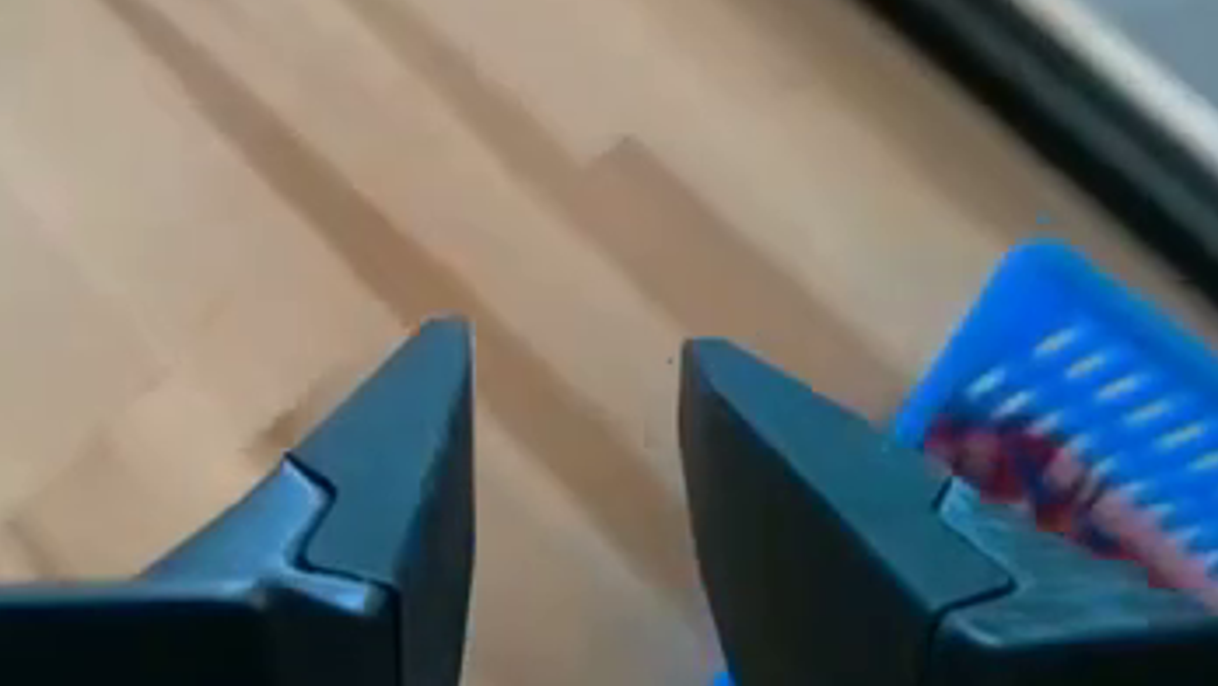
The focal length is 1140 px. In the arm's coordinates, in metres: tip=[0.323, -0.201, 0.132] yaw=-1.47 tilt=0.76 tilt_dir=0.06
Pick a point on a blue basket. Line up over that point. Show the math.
Blue basket: pixel (1072, 362)
Where the gripper would land: (524, 530)
Gap right in the image ≈ 0.101 m
Gap up in the image ≈ 0.027 m
Image right, in the arm's axes = (cos(yaw), sin(yaw)) = (cos(-1.47), sin(-1.47)) = (0.101, -0.995)
Image up, in the arm's axes = (-sin(yaw), cos(yaw)) = (0.995, 0.101)
Move = gap right × image right + gap up × image up = 0.101 × (0.101, -0.995) + 0.027 × (0.995, 0.101) = (0.037, -0.098) m
Goal = tip + move = (0.323, -0.201) + (0.037, -0.098) = (0.360, -0.299) m
Distance to move = √(0.037² + (-0.098)²) = 0.105 m
Lined up already (within 0.02 m)? 0.105 ≥ 0.02, so no
